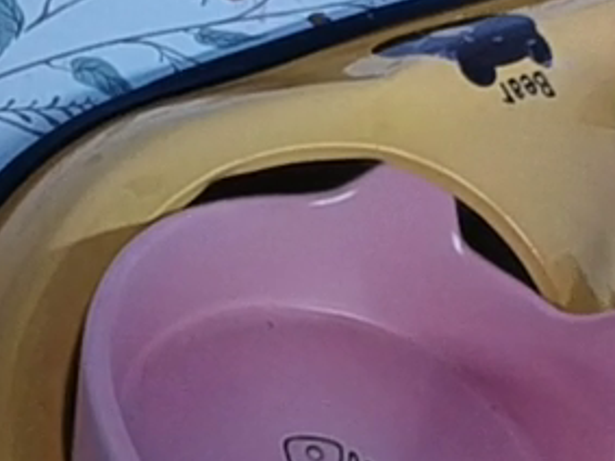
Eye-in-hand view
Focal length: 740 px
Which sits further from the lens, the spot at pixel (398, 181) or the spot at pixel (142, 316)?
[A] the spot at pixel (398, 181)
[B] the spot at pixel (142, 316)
A

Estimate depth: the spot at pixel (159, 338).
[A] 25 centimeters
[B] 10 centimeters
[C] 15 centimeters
C

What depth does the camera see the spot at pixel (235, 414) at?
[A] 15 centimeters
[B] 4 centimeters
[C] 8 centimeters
A

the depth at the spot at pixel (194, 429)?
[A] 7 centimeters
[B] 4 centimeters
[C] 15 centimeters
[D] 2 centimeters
C

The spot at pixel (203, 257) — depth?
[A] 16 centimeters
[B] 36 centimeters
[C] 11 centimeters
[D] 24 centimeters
A

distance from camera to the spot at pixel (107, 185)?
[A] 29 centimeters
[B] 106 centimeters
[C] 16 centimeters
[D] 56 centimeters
C

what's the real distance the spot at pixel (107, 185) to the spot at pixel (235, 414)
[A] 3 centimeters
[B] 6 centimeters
B

